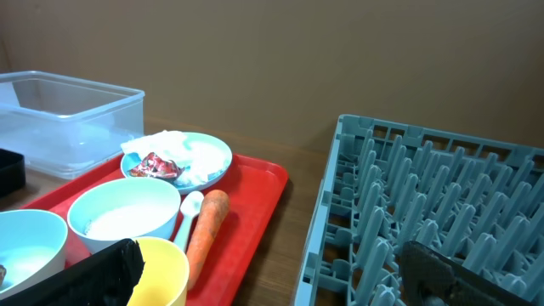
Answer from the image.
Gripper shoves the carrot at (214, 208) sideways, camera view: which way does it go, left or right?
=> left
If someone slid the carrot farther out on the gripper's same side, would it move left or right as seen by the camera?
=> left
